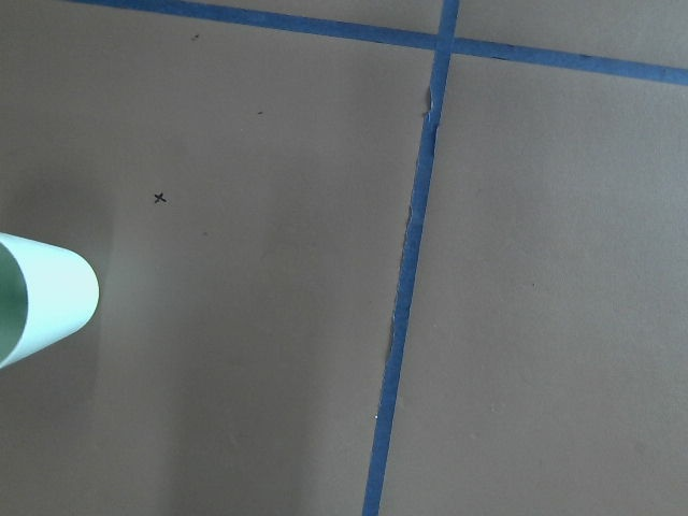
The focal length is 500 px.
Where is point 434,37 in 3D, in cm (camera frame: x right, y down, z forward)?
(5.7, -14.0, 31.6)

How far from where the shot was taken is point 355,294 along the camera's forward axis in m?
0.317

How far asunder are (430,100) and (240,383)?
218 mm

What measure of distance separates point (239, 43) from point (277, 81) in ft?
0.115

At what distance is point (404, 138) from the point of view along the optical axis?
12.46 inches

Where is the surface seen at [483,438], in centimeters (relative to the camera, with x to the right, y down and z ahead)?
(8.7, 11.5, 31.5)

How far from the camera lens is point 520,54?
314 millimetres

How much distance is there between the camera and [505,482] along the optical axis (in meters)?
0.315

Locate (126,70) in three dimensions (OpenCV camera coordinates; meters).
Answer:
(-0.142, -0.121, 0.322)

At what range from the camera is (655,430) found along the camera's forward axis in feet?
1.023

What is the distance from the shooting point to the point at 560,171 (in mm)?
314

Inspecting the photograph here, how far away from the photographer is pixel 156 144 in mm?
321

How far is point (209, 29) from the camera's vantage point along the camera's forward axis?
321 mm

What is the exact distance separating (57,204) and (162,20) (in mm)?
138

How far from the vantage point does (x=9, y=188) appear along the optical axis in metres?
0.324

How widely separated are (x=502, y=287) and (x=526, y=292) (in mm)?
15

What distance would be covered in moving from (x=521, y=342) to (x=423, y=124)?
0.498ft

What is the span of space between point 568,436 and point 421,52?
0.856 feet
